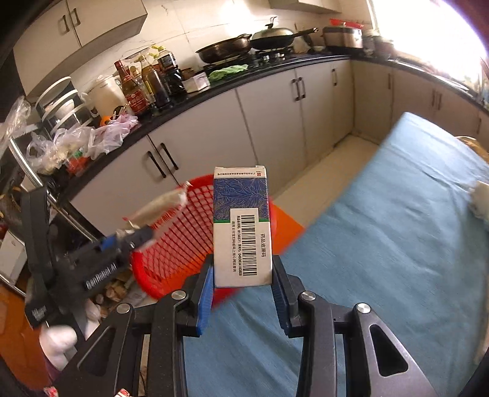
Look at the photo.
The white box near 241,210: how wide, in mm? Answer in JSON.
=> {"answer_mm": 34}
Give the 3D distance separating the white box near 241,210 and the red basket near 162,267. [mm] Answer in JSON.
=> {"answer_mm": 219}
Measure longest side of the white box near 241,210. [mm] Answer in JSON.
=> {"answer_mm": 72}
